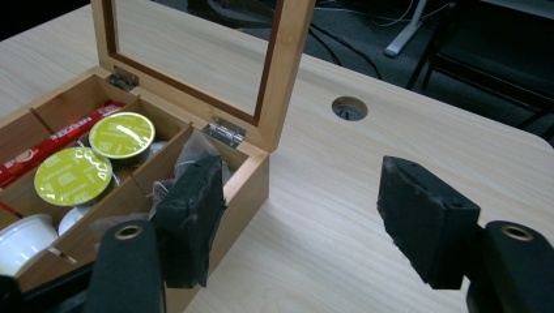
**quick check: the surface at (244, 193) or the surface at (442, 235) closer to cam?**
The closer one is the surface at (442, 235).

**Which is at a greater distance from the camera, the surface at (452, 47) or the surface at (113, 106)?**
The surface at (452, 47) is further away.

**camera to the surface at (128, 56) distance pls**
Close to 11.8 inches.

